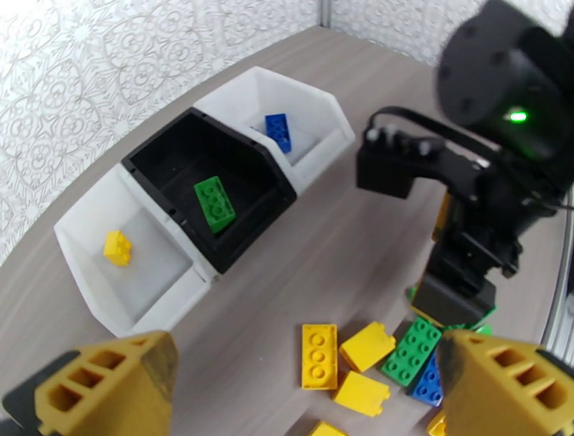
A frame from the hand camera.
In a horizontally flipped, selfie-style version of this photo, is the black container near [196, 148] on the left or right? Answer: right
If you edit the photo so the blue brick near [275, 123] and the yellow brick near [372, 344] trade places, would the blue brick near [275, 123] then be on the left or right of the yellow brick near [372, 344]? Answer: right
Turn this picture upside down. Is the yellow brick near [372, 344] then on the right or left of the blue brick near [275, 123]? Answer: left
To centre the black container near [196, 148] by trimming the frame, which side should I trim, left or right? Answer: right
